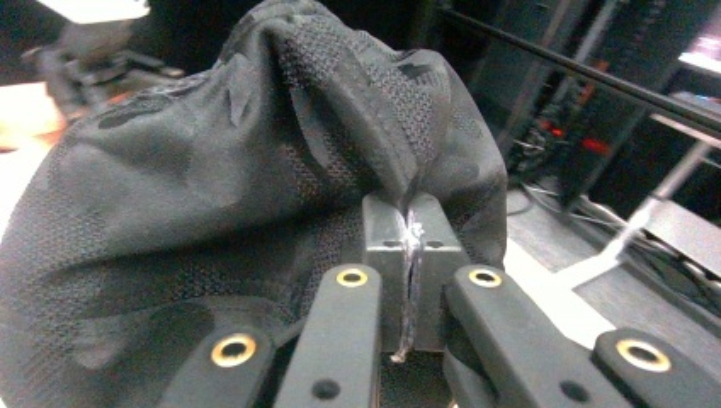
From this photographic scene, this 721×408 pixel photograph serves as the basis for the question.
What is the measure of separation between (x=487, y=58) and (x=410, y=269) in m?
1.560

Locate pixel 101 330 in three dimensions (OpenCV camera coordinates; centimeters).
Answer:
(-7.6, 3.7, 10.8)

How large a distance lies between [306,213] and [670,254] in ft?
7.572

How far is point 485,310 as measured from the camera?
2.51 inches

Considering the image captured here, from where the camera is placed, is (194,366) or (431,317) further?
(431,317)

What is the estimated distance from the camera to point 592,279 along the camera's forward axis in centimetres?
157.3

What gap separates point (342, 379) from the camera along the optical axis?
49mm

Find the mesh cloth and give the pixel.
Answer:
[255, 196]

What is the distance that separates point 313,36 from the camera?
4.12 inches

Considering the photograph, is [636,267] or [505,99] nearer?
[505,99]

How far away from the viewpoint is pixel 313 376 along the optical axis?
0.050m

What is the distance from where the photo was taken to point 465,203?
0.137 metres

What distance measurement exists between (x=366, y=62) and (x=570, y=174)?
6.586ft

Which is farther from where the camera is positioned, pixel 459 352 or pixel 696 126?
pixel 696 126

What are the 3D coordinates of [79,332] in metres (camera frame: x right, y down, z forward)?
(-0.081, 0.037, 0.105)

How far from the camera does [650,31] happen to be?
1.455 m

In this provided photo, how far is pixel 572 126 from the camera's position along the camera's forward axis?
6.181 feet

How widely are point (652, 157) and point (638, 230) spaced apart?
35.1 cm
